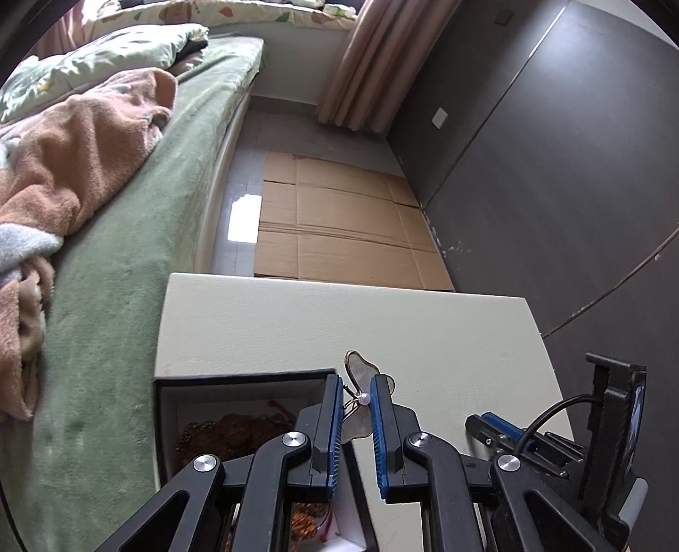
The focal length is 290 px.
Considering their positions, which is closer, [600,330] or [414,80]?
[600,330]

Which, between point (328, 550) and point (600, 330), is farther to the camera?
point (600, 330)

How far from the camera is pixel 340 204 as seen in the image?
1089 millimetres

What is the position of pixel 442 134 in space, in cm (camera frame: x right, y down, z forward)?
(43.9, -63.2, 111.3)

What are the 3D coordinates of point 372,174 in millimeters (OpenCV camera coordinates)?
(147, -476, 1300)

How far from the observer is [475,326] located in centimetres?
29.8

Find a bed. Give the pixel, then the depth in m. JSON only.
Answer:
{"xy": [131, 245], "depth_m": 0.223}

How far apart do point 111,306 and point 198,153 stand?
0.260 m

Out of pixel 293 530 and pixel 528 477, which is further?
pixel 293 530

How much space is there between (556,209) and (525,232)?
0.414 feet

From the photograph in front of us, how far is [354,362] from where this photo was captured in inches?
5.18

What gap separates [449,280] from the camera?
1021 millimetres

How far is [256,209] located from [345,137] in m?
0.809

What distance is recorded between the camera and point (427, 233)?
3.794 feet

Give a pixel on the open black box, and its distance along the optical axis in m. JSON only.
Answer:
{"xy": [239, 379], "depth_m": 0.142}

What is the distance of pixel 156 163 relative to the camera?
0.986 feet

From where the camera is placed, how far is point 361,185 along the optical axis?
1.220 m

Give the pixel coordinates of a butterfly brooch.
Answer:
[358,381]

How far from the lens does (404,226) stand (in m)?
1.130

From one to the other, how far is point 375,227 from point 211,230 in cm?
63.8
